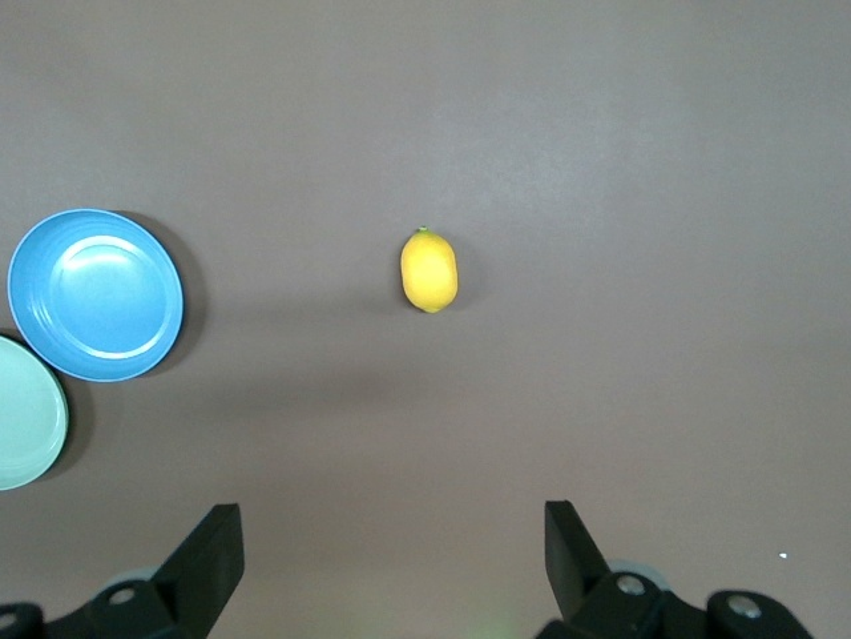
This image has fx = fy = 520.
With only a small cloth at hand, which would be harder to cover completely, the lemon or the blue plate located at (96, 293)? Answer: the blue plate
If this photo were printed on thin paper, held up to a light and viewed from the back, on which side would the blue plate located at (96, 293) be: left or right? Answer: right
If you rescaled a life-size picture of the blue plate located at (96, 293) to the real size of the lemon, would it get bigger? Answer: no
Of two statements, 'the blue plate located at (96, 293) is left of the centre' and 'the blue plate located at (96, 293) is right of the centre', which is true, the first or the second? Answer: the first
